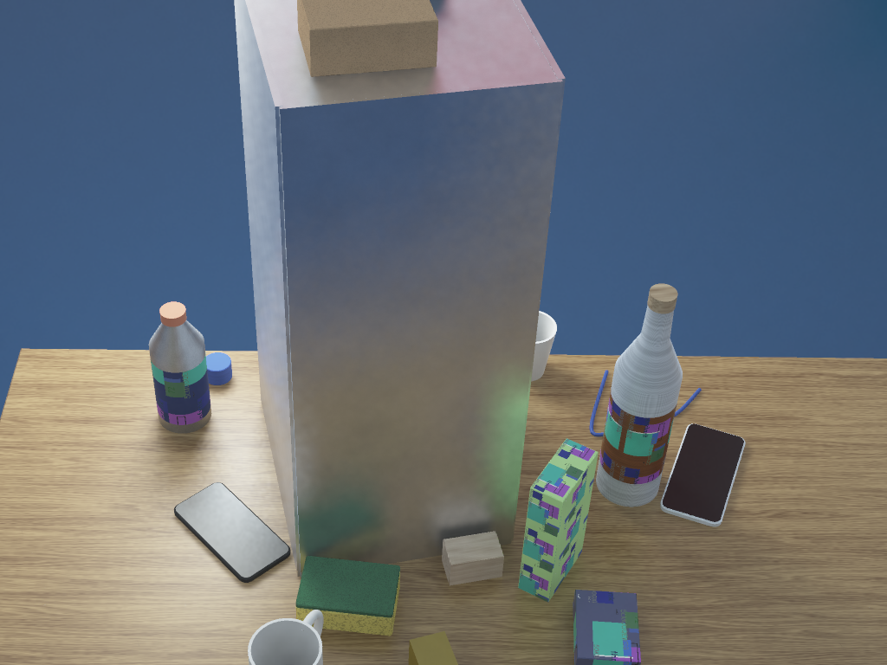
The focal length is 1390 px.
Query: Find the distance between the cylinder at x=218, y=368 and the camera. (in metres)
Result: The camera sees the cylinder at x=218, y=368 at a depth of 1.76 m.
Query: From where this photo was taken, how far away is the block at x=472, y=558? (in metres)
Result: The block at x=472, y=558 sits 1.54 m from the camera.
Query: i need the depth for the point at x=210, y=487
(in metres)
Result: Along the camera's viewing axis, the point at x=210, y=487 is 1.64 m out.
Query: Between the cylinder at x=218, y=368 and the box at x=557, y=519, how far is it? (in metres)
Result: The box at x=557, y=519 and the cylinder at x=218, y=368 sit about 0.53 m from each other.
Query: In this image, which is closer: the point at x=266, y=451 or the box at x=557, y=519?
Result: When the point at x=266, y=451 and the box at x=557, y=519 are compared by distance to the camera, the closer is the box at x=557, y=519.
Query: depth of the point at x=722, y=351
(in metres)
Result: The point at x=722, y=351 lies at roughly 2.86 m from the camera.
